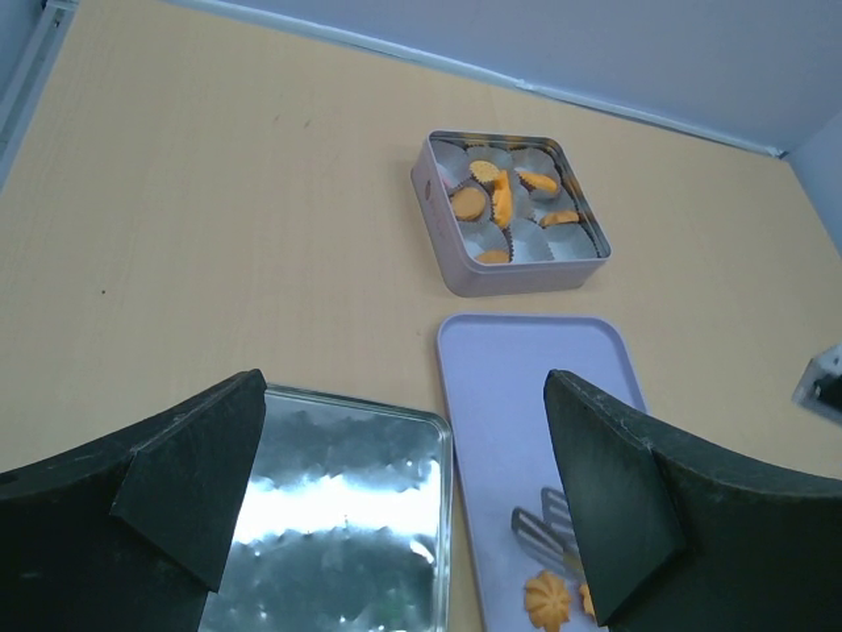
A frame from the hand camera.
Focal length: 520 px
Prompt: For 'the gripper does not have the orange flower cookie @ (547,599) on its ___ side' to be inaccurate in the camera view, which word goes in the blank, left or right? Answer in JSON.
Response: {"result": "right"}

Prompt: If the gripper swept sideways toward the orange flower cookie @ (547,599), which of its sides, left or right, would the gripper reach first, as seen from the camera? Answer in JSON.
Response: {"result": "left"}

